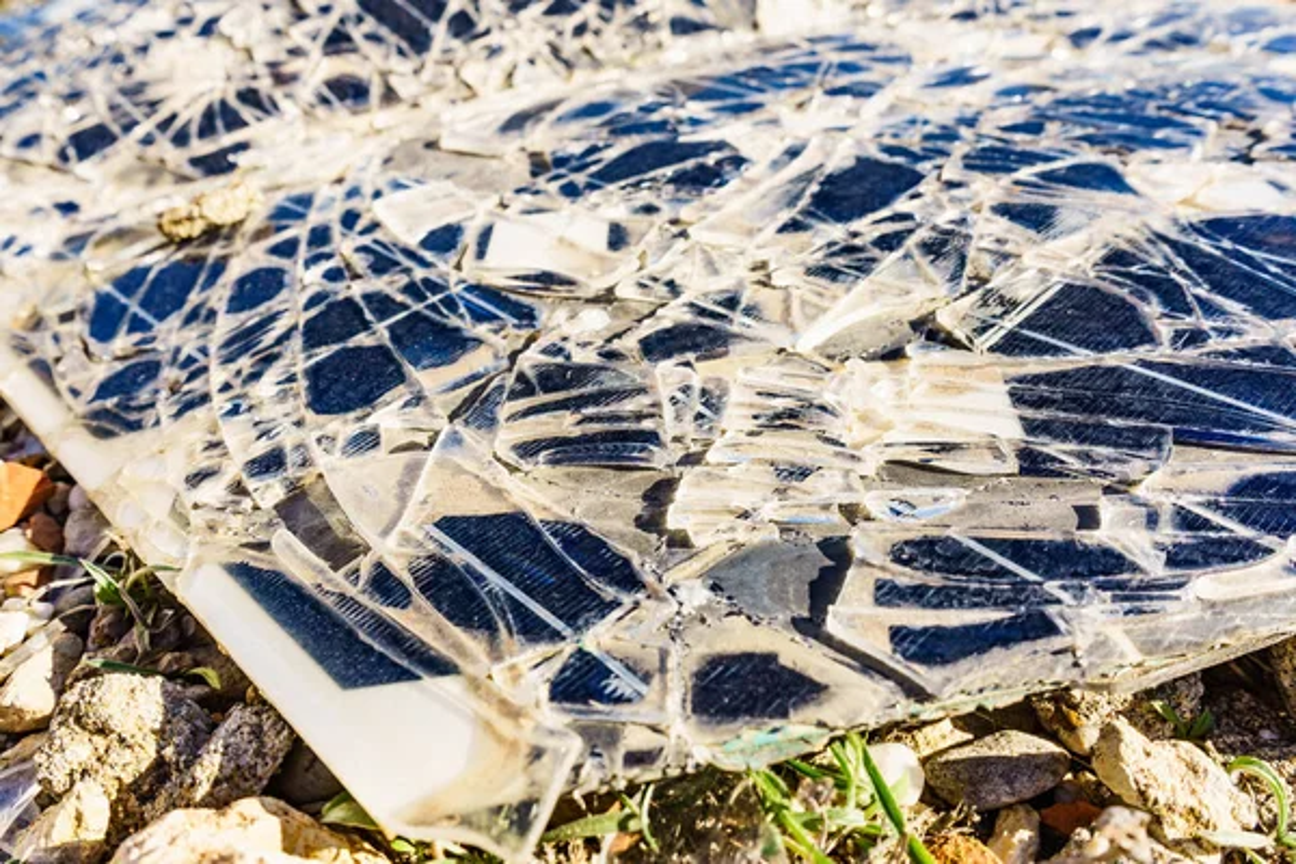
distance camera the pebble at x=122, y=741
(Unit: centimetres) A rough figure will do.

42 cm

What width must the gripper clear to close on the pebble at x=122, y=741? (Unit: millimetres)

45 mm

